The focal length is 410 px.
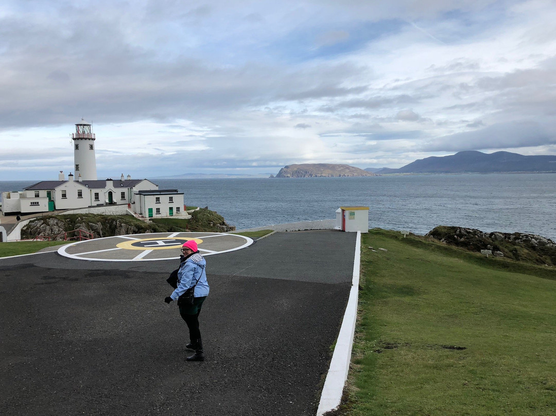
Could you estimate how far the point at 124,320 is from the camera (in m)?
8.60

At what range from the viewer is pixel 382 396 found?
5.34 metres

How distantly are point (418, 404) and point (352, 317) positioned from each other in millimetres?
3629

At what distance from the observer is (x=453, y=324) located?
9.57 meters

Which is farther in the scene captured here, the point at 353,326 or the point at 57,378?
the point at 353,326

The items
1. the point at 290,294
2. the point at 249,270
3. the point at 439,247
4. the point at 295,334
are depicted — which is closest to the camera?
the point at 295,334

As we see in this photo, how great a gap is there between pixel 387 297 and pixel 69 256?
12.1m

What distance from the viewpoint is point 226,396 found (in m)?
5.45

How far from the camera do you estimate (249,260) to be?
15414 millimetres

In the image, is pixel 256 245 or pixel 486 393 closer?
pixel 486 393

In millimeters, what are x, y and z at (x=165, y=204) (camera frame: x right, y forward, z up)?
(-15375, 56344, 528)

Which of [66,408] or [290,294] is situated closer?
[66,408]

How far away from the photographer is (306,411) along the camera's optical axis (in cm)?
511

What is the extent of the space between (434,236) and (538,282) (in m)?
16.1

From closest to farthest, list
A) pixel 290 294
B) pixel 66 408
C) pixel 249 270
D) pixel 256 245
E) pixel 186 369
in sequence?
1. pixel 66 408
2. pixel 186 369
3. pixel 290 294
4. pixel 249 270
5. pixel 256 245

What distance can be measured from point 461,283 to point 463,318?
16.7 ft

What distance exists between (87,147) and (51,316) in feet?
211

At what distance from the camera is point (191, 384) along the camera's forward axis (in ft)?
19.0

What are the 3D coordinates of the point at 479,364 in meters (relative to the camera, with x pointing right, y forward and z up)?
(3.10, 6.33, -2.40)

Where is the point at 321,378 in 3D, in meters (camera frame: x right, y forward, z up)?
(0.63, 6.00, -2.47)

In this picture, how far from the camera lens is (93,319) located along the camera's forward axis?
8641mm

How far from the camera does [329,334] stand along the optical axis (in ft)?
25.7

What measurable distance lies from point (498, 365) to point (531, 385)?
0.85 meters
